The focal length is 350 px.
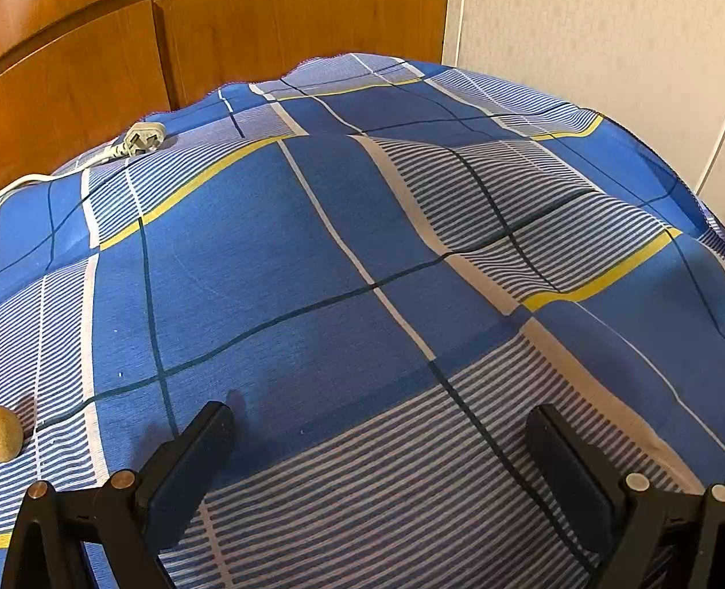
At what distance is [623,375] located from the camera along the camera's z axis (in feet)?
0.311

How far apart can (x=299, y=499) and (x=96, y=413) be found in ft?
0.297

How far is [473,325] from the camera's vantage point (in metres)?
0.134

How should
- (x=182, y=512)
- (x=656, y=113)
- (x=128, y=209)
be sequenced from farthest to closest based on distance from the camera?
(x=656, y=113), (x=128, y=209), (x=182, y=512)

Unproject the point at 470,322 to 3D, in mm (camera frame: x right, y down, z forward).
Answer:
(43, 11, 135)

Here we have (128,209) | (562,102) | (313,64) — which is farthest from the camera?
(313,64)

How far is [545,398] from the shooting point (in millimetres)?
106

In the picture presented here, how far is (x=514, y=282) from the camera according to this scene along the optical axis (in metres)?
0.143

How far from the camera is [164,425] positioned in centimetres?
10.7

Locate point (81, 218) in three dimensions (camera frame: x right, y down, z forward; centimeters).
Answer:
(-19.3, -5.3, 18.1)

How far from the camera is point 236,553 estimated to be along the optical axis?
80 mm

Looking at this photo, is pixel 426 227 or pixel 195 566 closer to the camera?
pixel 195 566

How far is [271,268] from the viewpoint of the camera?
0.157m

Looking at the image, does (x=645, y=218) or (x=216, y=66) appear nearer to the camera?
(x=645, y=218)

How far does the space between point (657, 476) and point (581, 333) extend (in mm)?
61

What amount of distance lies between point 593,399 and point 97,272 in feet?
0.784

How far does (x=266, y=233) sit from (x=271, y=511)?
12.6 cm

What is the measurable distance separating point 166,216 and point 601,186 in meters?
0.306

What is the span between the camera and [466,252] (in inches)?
6.48

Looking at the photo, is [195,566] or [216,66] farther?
[216,66]

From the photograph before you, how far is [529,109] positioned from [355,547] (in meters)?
0.393

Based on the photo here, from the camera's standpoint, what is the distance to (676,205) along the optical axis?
8.41 inches

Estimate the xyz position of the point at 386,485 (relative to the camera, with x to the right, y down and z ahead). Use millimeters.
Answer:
(7, 58, 97)
